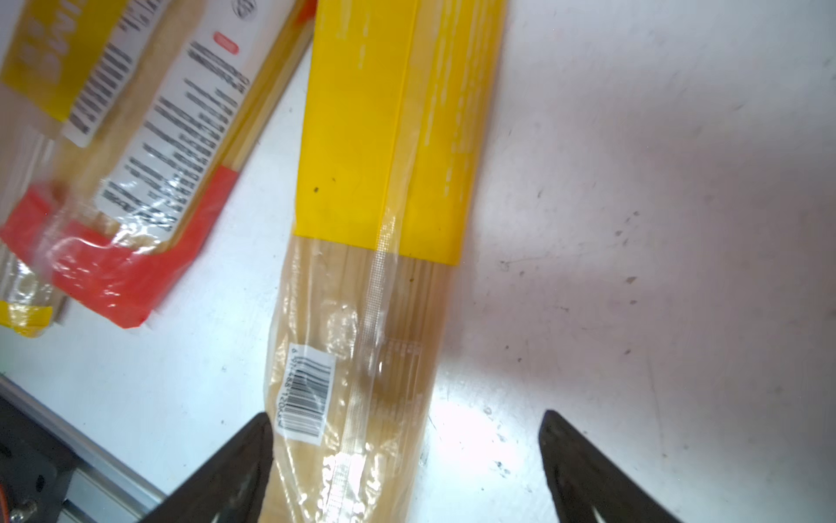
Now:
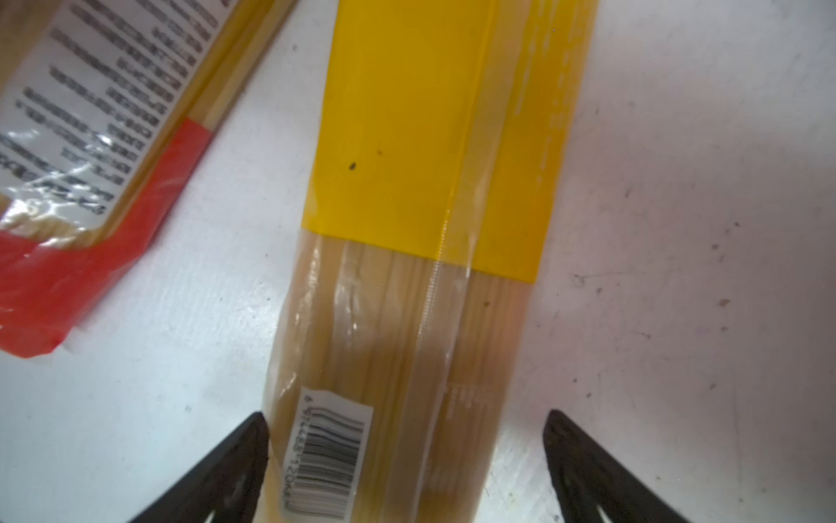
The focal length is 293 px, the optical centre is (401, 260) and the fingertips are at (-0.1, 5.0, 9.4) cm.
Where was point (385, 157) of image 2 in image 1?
[337, 182]
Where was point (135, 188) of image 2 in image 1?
[189, 213]
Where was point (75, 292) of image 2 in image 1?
[154, 284]
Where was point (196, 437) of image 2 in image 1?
[228, 390]
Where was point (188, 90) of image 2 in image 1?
[221, 147]
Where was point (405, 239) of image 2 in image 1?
[354, 237]
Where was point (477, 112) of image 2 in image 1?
[401, 146]
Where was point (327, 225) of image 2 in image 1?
[303, 229]
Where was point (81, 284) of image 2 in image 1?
[158, 278]
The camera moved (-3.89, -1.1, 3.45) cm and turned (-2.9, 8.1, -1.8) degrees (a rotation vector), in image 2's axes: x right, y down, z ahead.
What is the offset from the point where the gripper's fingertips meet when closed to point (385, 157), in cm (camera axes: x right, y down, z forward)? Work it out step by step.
In image 1: (337, 182)
Lens distortion: small
With the camera's turn undone = (337, 182) rotated by (2.9, -8.1, 1.8) degrees = (293, 159)
Disparity in x = 293 − 385 = -92 px
Pixels from centre = 293 − 401 = -108 px
Depth = (focal length × move right − pixels from centre × move ahead) / disparity = (293 × (-3.89) − (-108) × 3.45) / (-92) = (-1139.77 − (-372.6)) / (-92) = -767.17 / (-92) = 8.3 cm
Right of the camera ≈ -0.5 cm
Down from the camera ≈ -2.7 cm
Offset = (right, down, depth) − fingertips = (-0.5, -2.7, 8.3) − (-0.1, 5.0, 9.4) = (-0.4, -7.7, -1.1) cm
If I closed now, would that point be between the fingertips? no
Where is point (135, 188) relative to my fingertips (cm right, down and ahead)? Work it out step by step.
In image 1: (189, 213)
Lens distortion: small, but non-square pixels can throw off triangulation
Estimated depth ≈ 9.9 cm
Right of the camera = (x − centre x) × depth / focal length = (135 − 401) × 9.9 / 293 = -9.0 cm
Down from the camera = (y − centre y) × depth / focal length = (188 − 260) × 9.9 / 293 = -2.4 cm
Offset = (right, down, depth) − fingertips = (-9.0, -2.4, 9.9) − (-0.1, 5.0, 9.4) = (-8.9, -7.4, 0.5) cm
If I closed now, would that point be between the fingertips? no
